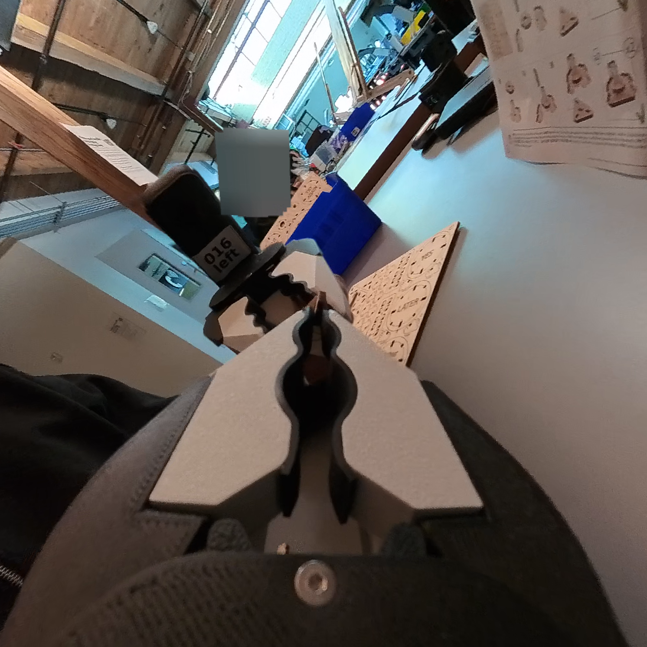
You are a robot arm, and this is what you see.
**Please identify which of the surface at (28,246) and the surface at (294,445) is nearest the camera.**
surface at (294,445)

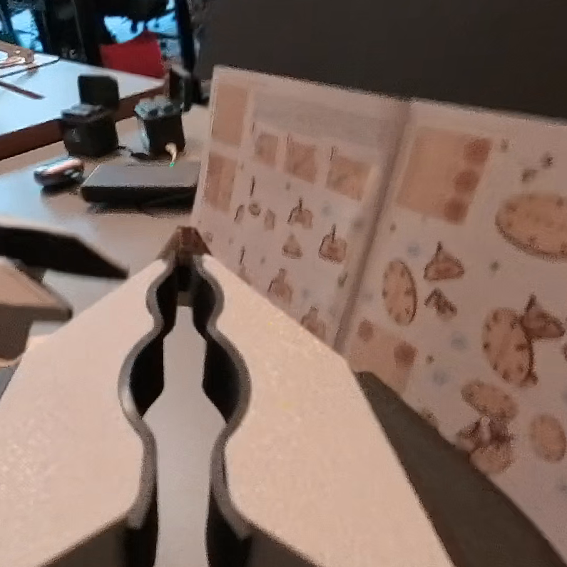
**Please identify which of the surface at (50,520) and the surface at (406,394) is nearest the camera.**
surface at (50,520)

